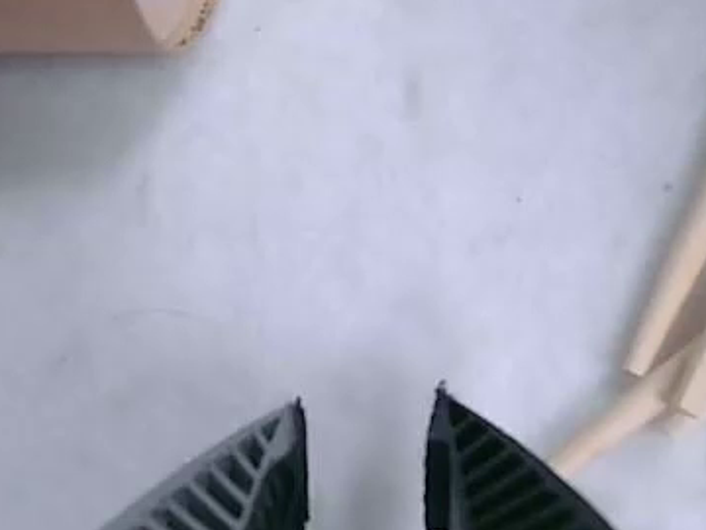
Q: Quick one: depth of the spot at pixel (193, 212)?
A: About 16.6 cm
Q: Quick one: depth of the spot at pixel (130, 193)?
A: About 17.0 cm
Q: Quick one: depth of the spot at pixel (636, 262)?
A: About 14.6 cm
Q: Quick one: depth of the spot at pixel (471, 91)?
A: About 15.7 cm
Q: Quick one: depth of the spot at pixel (261, 214)?
A: About 16.3 cm
